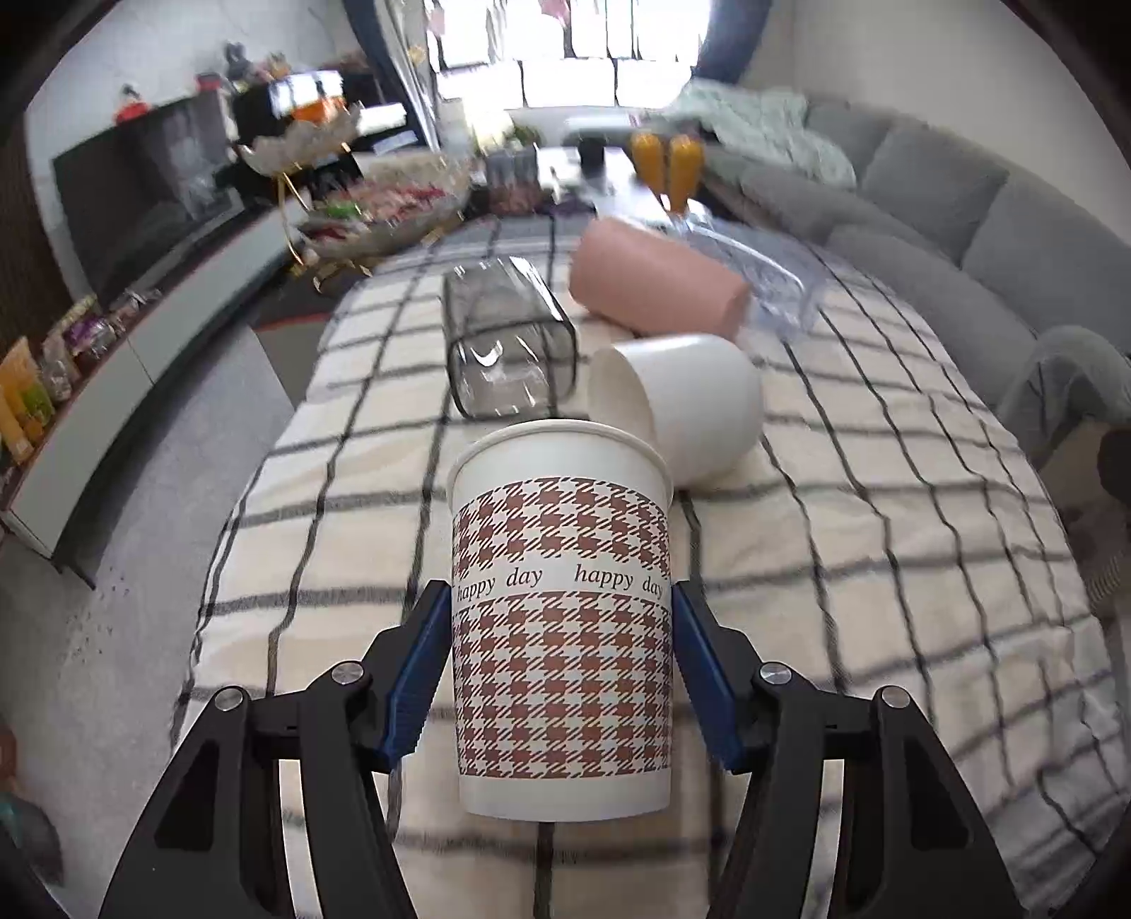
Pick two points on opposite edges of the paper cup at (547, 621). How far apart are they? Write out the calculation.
Actual span ~ 5.3 cm
Edge pixels: (452, 621), (671, 621)
Span in pixels = 671 - 452 = 219 px
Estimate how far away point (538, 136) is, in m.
3.397
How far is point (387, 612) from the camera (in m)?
0.166
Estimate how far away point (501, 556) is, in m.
0.097
